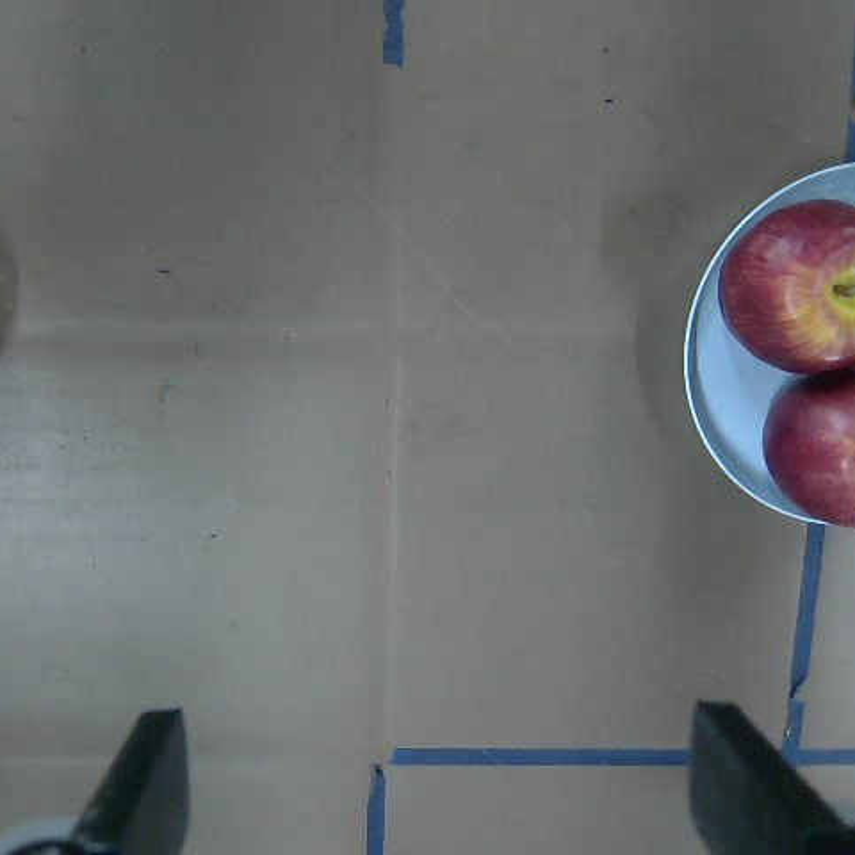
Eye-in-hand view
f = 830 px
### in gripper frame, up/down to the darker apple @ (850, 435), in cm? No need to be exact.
Up 3cm.

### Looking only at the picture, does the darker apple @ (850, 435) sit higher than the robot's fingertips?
Yes.

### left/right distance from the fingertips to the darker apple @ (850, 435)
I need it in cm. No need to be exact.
Right 20cm.

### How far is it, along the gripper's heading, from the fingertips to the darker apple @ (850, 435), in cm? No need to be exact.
22cm.

